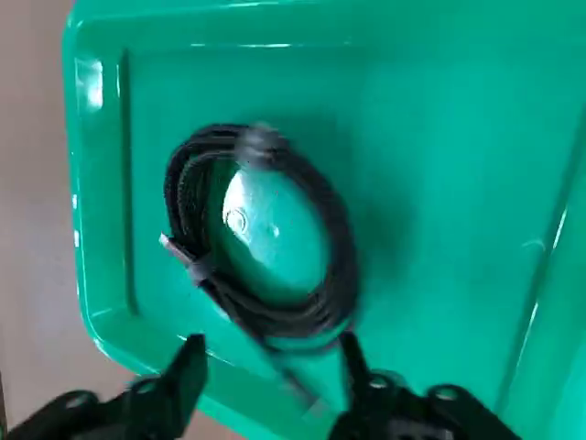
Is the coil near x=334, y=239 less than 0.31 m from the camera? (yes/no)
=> yes
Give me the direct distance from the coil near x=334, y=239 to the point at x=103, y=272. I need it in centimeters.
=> about 21.1 cm
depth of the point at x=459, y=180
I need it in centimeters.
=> about 16.4 cm
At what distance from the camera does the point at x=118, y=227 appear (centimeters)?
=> about 28.5 cm
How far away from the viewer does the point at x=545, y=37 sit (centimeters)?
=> about 13.5 cm
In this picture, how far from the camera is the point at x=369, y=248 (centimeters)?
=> about 19.1 cm
